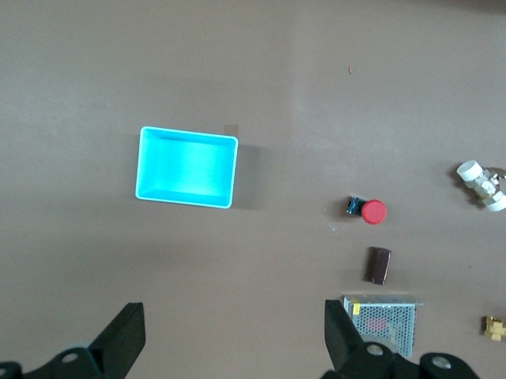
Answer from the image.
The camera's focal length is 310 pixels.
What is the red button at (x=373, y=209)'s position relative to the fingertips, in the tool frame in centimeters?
The move is 19.2 cm right, 0.9 cm up and 31.1 cm forward.

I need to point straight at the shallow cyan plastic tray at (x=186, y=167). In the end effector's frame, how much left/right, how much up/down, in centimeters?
To line the gripper up with the shallow cyan plastic tray at (x=186, y=167) in its own frame, it should move 10.8 cm left and 7.3 cm up.

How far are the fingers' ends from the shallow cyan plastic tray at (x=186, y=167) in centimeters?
Close to 39.4 cm.

